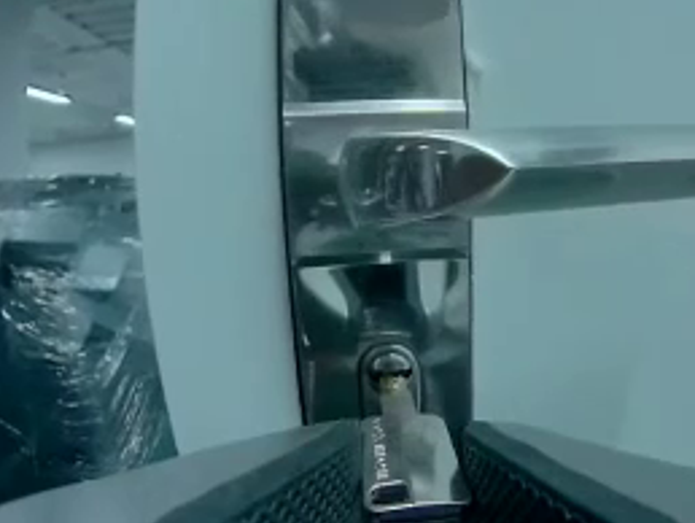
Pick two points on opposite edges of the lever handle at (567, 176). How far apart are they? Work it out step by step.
Real span ≈ 1.8 cm
Edges: (563, 127), (571, 210)
Span in pixels = √((571 - 563)² + (210 - 127)²) = 83 px
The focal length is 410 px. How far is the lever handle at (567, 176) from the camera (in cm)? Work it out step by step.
Distance = focal length × real span / span in pixels = 410 × 1.8 / 83 = 8.9 cm
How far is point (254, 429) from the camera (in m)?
0.143
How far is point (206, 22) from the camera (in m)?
0.127
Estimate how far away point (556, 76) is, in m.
0.148
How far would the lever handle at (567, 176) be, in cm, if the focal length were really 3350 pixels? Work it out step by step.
Distance = focal length × real span / span in pixels = 3350 × 1.8 / 83 = 72.7 cm
